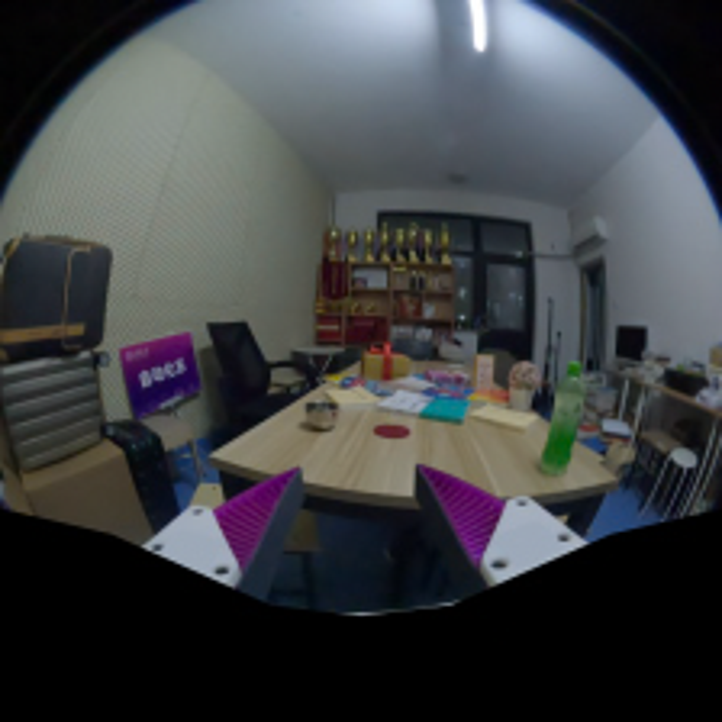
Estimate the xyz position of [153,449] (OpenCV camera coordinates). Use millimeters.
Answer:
(-855, 368, 860)

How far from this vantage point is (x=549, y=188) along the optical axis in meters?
2.63

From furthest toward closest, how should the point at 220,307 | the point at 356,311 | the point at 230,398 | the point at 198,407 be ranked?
1. the point at 356,311
2. the point at 220,307
3. the point at 198,407
4. the point at 230,398

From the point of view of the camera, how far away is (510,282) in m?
3.51

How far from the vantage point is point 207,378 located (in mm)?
1834

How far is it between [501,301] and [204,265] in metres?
3.60

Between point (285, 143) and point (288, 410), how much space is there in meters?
2.88

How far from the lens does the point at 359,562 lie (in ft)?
3.46

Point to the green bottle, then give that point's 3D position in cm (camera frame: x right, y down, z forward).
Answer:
[562, 430], at (35.8, 12.7, 39.8)

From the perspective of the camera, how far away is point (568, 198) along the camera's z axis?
267.9 centimetres

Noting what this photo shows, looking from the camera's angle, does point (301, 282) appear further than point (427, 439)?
Yes

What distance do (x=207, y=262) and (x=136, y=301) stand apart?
66.8cm

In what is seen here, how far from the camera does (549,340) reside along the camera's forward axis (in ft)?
11.21

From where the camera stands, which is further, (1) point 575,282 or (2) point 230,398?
(1) point 575,282

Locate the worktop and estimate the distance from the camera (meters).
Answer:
[356,459], 0.525 meters

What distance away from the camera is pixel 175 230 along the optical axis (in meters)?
1.30

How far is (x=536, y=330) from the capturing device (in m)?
3.48

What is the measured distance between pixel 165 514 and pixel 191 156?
2.05 metres

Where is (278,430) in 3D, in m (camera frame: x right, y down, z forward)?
(-0.201, 0.170, 0.641)
